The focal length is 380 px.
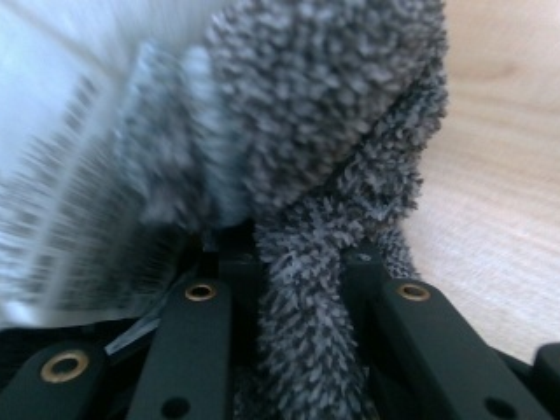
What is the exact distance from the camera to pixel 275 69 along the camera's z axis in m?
0.07

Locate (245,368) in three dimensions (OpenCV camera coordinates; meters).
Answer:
(-0.007, 0.032, 0.076)

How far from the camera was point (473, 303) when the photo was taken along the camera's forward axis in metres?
0.11

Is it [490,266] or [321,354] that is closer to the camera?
[321,354]

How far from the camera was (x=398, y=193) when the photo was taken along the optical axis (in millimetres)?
90

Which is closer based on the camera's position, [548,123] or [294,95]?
[294,95]

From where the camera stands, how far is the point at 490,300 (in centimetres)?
11.3

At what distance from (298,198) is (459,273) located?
0.06 m

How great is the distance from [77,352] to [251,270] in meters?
0.03

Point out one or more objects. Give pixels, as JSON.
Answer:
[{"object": "blurred white printed label", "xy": [14, 175]}]

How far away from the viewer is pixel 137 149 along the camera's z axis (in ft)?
0.23

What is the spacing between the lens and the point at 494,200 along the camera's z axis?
0.399 feet

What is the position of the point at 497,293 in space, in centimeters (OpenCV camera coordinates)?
(6.2, 2.4, 11.3)

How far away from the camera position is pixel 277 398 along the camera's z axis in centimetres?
6.9

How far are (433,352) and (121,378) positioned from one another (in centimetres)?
5.0

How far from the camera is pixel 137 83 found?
0.221 ft

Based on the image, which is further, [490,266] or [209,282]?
[490,266]

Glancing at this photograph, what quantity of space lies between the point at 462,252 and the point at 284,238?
6.7 cm
